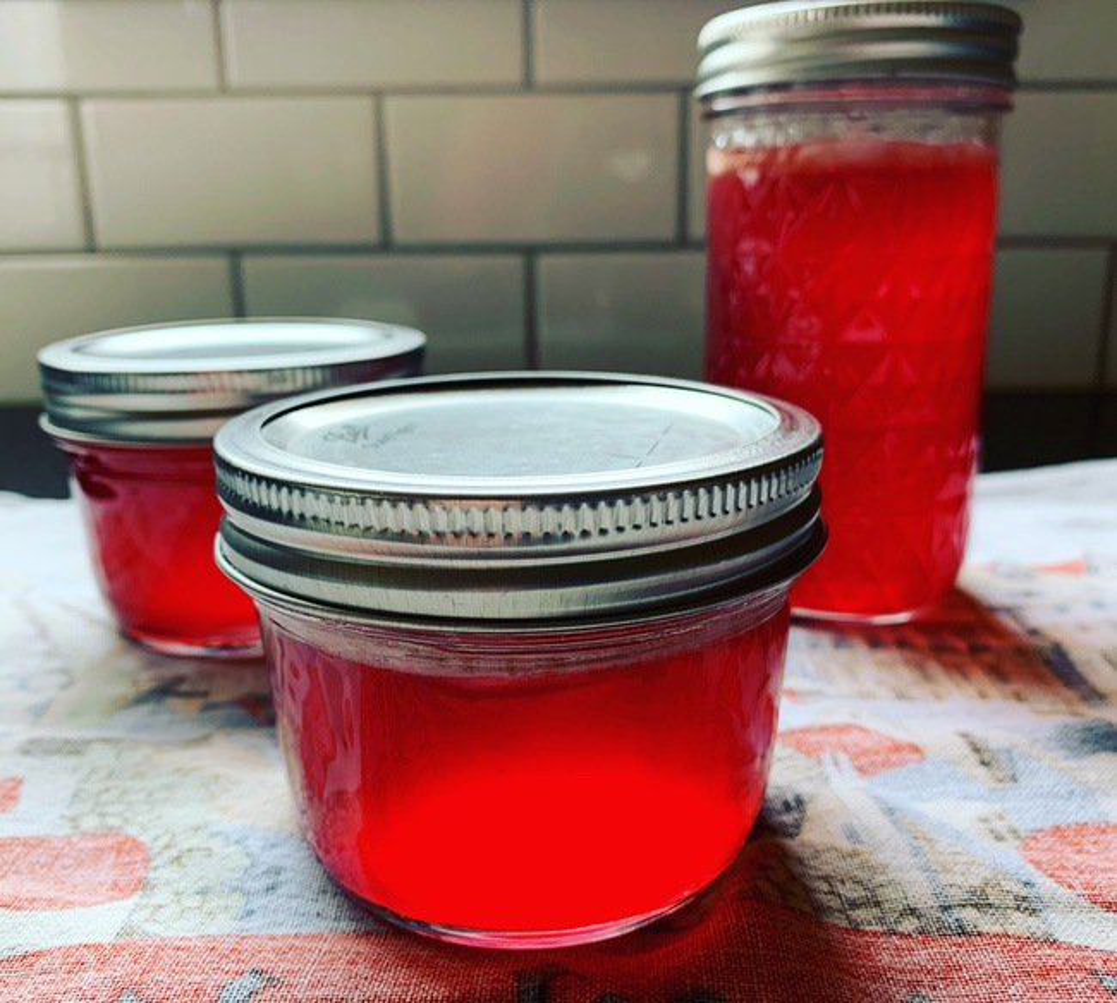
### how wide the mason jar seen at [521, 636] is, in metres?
Close to 0.085 metres.

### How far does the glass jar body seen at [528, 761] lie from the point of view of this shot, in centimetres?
25.8 centimetres from the camera.

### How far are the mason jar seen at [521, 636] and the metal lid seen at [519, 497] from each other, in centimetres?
~2.0 centimetres

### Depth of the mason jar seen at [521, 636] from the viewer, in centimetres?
Maybe 25.0 centimetres.

